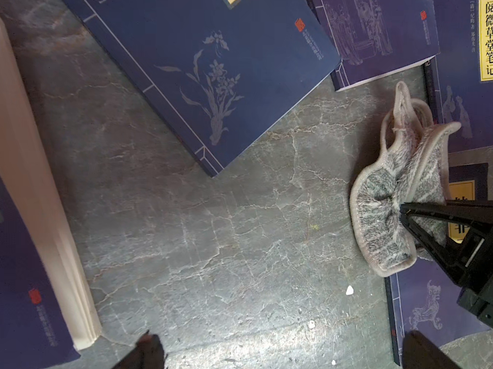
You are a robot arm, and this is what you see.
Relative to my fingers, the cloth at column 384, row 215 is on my right.
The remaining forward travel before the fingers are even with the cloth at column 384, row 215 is 14.8 cm.
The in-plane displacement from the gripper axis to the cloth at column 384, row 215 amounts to 9.9 cm right and 3.0 cm down.
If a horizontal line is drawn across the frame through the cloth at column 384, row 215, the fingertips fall below it.
